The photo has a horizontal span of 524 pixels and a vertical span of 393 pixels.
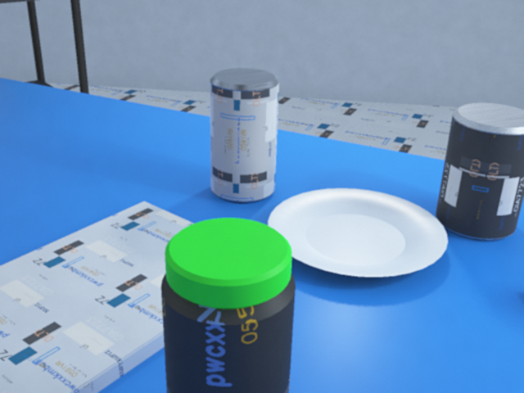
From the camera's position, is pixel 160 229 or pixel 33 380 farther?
pixel 160 229

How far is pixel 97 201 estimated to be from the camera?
0.62 meters

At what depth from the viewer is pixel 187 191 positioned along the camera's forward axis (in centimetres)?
64.5

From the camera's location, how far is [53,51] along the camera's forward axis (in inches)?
126.29

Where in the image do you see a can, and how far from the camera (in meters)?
(243, 134), 0.587 meters

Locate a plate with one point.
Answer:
(359,232)

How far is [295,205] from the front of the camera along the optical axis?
59.6 centimetres

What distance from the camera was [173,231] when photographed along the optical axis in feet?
1.79

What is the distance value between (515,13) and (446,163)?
2650 millimetres

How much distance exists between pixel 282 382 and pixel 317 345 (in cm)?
14.2

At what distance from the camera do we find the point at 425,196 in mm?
650

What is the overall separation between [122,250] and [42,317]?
0.10m

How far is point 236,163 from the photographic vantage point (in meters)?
0.60

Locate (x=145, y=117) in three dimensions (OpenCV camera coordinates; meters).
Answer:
(-0.157, -0.107, 0.844)

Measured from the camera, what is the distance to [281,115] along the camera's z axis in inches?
115.43

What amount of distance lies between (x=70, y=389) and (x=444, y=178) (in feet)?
1.22

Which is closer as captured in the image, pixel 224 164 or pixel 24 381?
pixel 24 381

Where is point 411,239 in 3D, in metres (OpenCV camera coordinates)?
(0.133, 0.038, 0.557)

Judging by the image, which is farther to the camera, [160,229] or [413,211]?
[413,211]
